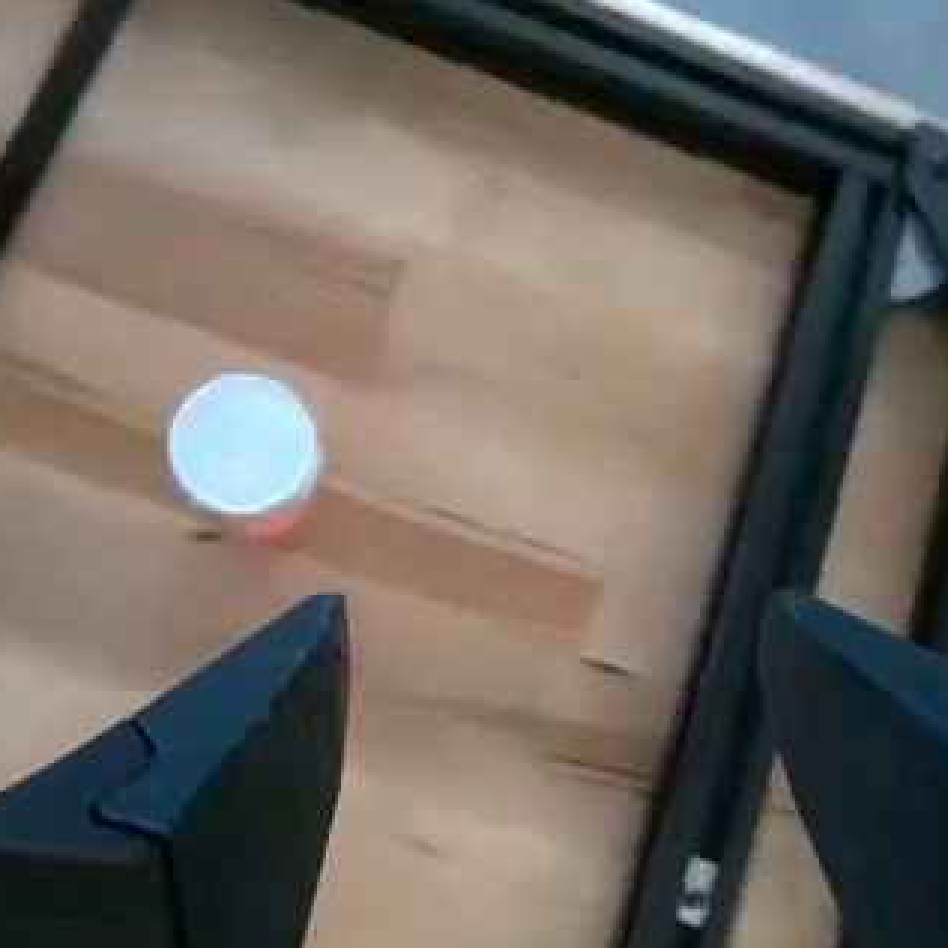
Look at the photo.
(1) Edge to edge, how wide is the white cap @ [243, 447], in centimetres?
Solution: 2.7 cm or so.
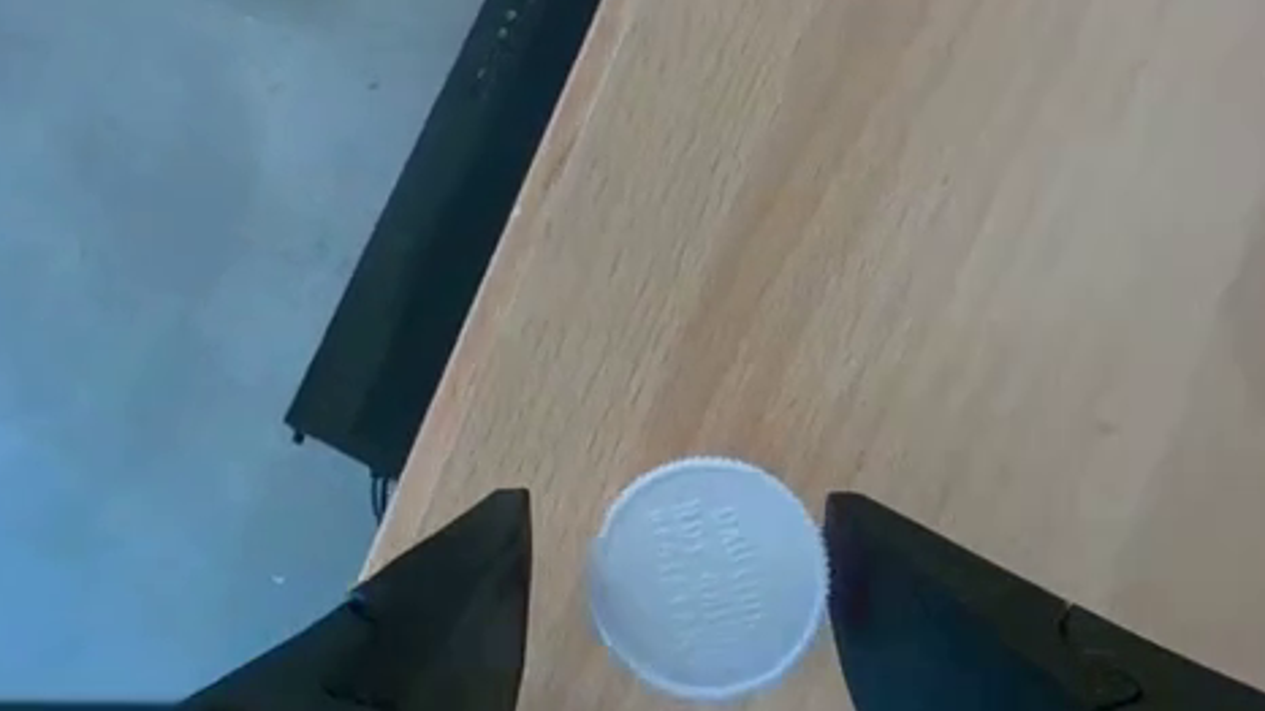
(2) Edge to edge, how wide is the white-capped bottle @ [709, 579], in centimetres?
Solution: 2.3 cm or so.
